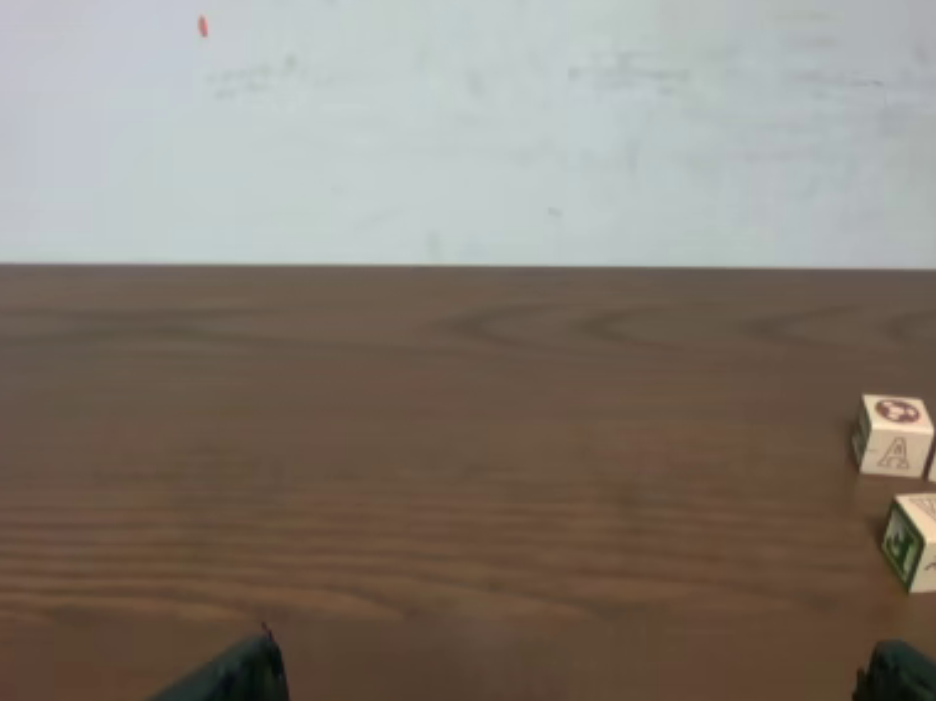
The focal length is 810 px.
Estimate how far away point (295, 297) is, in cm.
54.8
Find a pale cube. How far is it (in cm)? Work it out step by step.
Pixel: (895, 433)
Endpoints: (890, 475), (897, 399)
Size in pixels = sqrt((897 - 890)^2 + (475 - 399)^2) = 76 px
Real size ≈ 3.8 cm
Distance = focal length * real size / size in pixels = 810 * 3.8 / 76 = 40.5 cm
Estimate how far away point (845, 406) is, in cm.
44.8
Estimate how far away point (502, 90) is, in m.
0.536
